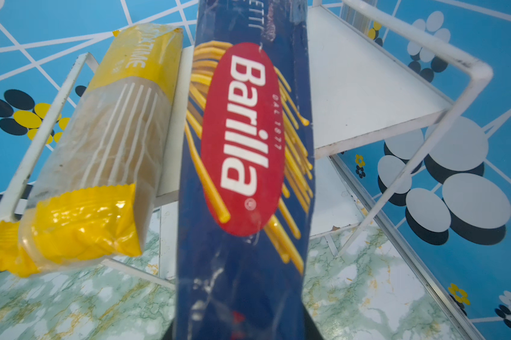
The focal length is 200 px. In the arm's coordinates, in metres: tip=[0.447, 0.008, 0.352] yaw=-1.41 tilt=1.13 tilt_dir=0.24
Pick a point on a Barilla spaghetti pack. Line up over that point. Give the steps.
Barilla spaghetti pack: at (246, 45)
Spot straight below the gripper: (269, 327)
Offset right in the image ≈ 0.017 m, ignoring height (the point only appears left of the landing spot because of the viewpoint)
Offset up in the image ≈ 0.081 m
Image right, in the arm's axes = (cos(yaw), sin(yaw)) = (cos(-1.41), sin(-1.41)) = (0.160, -0.987)
Image up, in the arm's axes = (-sin(yaw), cos(yaw)) = (0.987, 0.160)
Move = offset right × image right + offset up × image up = 0.017 × (0.160, -0.987) + 0.081 × (0.987, 0.160) = (0.083, -0.004) m
New position = tip + move = (0.447, 0.008) + (0.083, -0.004) = (0.530, 0.004) m
Distance to move = √(0.083² + (-0.004)²) = 0.083 m
Lined up already (within 0.02 m)? 0.083 ≥ 0.02, so no
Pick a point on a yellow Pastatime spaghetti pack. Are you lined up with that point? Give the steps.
Yellow Pastatime spaghetti pack: at (84, 221)
Spot straight below the gripper: (269, 327)
Offset right in the image ≈ -0.062 m
Offset up in the image ≈ 0.022 m
Image right, in the arm's axes = (cos(yaw), sin(yaw)) = (cos(-1.41), sin(-1.41)) = (0.160, -0.987)
Image up, in the arm's axes = (-sin(yaw), cos(yaw)) = (0.987, 0.160)
Move = offset right × image right + offset up × image up = -0.062 × (0.160, -0.987) + 0.022 × (0.987, 0.160) = (0.012, 0.065) m
New position = tip + move = (0.447, 0.008) + (0.012, 0.065) = (0.459, 0.073) m
Distance to move = √(0.012² + 0.065²) = 0.066 m
Lined up (within 0.02 m)? 0.066 ≥ 0.02, so no
